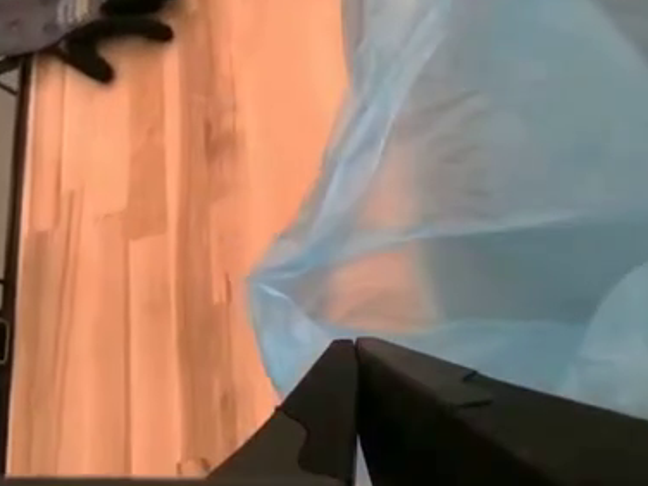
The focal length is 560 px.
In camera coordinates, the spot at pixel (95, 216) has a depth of 56 cm.
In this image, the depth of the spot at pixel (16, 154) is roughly 62 cm.
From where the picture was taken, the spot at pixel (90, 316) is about 52 cm away.
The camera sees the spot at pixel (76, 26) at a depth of 61 cm.
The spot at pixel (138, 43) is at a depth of 61 cm.
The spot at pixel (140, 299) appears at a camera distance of 51 cm.
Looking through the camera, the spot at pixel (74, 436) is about 48 cm away.
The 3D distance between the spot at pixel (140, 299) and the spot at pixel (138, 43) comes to 29 cm.
